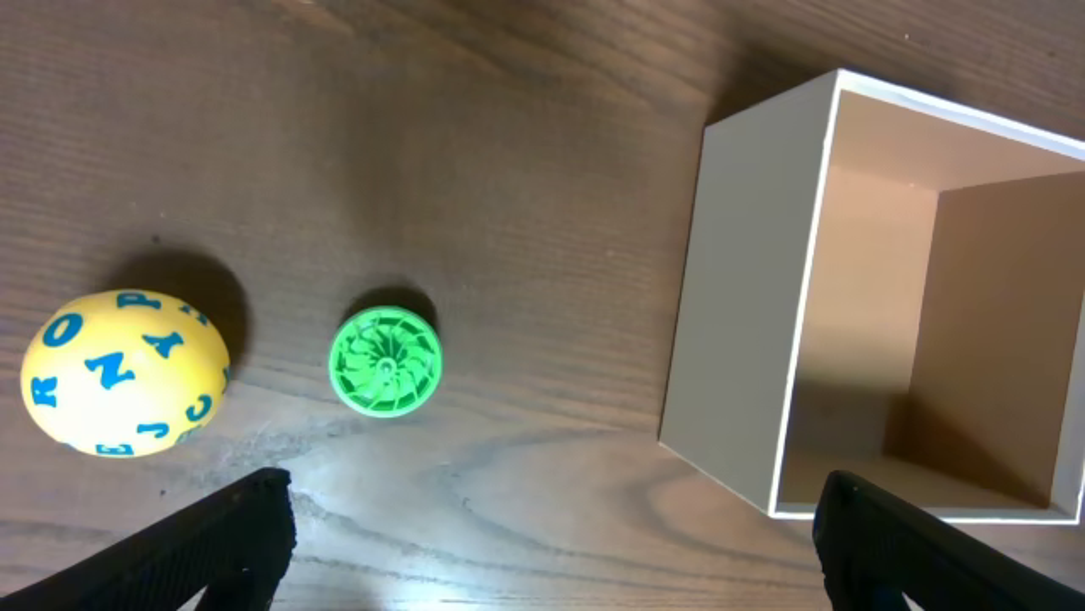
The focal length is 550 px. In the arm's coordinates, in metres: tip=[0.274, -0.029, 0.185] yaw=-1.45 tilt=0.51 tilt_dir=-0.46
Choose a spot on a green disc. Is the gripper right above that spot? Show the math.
Green disc: at (385, 345)
Where the gripper would land: (438, 364)
Gap right in the image ~ -0.024 m
Gap up in the image ~ 0.010 m
Image right, in the arm's axes = (cos(yaw), sin(yaw)) = (cos(-1.45), sin(-1.45)) = (0.121, -0.993)
Image up, in the arm's axes = (-sin(yaw), cos(yaw)) = (0.993, 0.121)
Move = gap right * image right + gap up * image up = -0.024 * (0.121, -0.993) + 0.010 * (0.993, 0.121) = (0.007, 0.025) m
Goal = tip + move = (0.274, -0.029) + (0.007, 0.025) = (0.281, -0.004) m
Distance to move = sqrt(0.007**2 + 0.025**2) = 0.026 m
Lined up (within 0.02 m)? 0.026 >= 0.02, so no
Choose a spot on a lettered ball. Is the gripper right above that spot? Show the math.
Lettered ball: at (126, 362)
Where the gripper would land: (438, 364)
Gap right in the image ~ -0.114 m
Gap up in the image ~ 0.009 m
Image right, in the arm's axes = (cos(yaw), sin(yaw)) = (cos(-1.45), sin(-1.45)) = (0.121, -0.993)
Image up, in the arm's axes = (-sin(yaw), cos(yaw)) = (0.993, 0.121)
Move = gap right * image right + gap up * image up = -0.114 * (0.121, -0.993) + 0.009 * (0.993, 0.121) = (-0.005, 0.114) m
Goal = tip + move = (0.274, -0.029) + (-0.005, 0.114) = (0.269, 0.085) m
Distance to move = sqrt((-0.005)**2 + 0.114**2) = 0.114 m
Lined up (within 0.02 m)? 0.114 >= 0.02, so no
